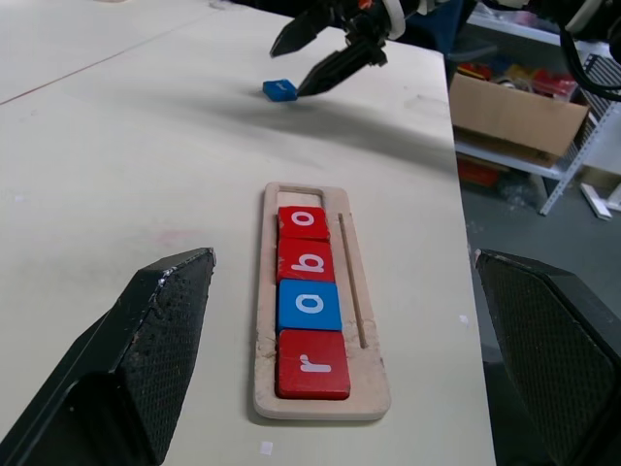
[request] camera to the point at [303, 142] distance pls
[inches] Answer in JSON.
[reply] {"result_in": 14.2}
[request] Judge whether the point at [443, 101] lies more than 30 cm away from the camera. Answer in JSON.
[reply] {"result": true}
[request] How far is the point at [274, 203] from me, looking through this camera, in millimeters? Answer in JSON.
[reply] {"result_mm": 276}
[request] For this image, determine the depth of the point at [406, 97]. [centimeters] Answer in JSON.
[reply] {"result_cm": 50.8}
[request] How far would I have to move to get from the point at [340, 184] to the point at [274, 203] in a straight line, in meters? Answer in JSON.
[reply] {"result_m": 0.067}
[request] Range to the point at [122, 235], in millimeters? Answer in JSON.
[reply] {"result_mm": 233}
